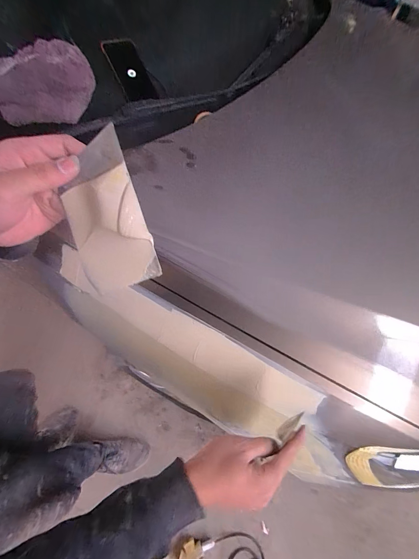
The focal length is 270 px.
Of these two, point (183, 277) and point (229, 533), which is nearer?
point (183, 277)

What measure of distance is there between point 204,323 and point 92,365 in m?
1.064

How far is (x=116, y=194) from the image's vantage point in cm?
23.4

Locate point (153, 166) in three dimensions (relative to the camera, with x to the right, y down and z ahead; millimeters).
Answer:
(-112, -226, 534)

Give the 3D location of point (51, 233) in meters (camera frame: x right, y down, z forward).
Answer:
(-0.305, -0.089, 0.521)

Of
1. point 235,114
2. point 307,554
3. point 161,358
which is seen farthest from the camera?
point 307,554

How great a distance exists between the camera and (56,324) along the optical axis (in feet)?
4.387

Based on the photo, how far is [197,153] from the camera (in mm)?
563

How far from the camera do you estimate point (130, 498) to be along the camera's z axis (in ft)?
1.015

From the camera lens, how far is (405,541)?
1031 mm

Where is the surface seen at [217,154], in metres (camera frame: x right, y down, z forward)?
(0.017, -0.268, 0.571)

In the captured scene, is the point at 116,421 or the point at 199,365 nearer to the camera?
the point at 199,365

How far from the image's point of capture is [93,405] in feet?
4.059

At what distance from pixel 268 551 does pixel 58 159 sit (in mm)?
1364

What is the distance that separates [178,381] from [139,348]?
0.327 feet

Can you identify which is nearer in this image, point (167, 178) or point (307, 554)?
point (167, 178)

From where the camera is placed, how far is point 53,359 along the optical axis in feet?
4.216

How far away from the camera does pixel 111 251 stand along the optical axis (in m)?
0.243

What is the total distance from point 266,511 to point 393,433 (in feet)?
2.905

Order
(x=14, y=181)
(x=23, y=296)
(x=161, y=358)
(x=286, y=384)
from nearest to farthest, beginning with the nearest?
(x=14, y=181), (x=286, y=384), (x=161, y=358), (x=23, y=296)

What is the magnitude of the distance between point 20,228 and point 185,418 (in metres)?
1.161

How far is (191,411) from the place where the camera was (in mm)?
1184

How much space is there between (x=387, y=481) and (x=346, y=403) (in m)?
0.297
